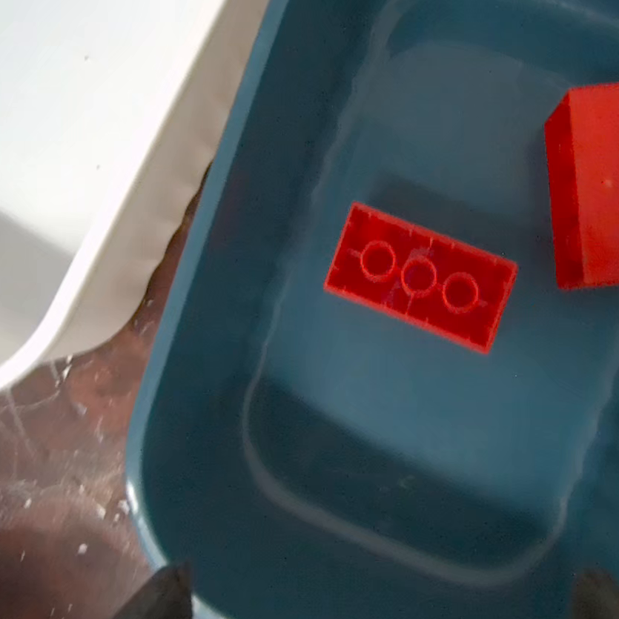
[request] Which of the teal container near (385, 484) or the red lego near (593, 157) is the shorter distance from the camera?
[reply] red lego
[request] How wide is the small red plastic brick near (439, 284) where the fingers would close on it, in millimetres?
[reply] 32
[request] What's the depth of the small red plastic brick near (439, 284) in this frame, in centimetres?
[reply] 18.3
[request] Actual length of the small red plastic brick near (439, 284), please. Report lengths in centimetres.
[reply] 6.4
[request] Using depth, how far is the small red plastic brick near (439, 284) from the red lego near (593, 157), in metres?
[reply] 0.066
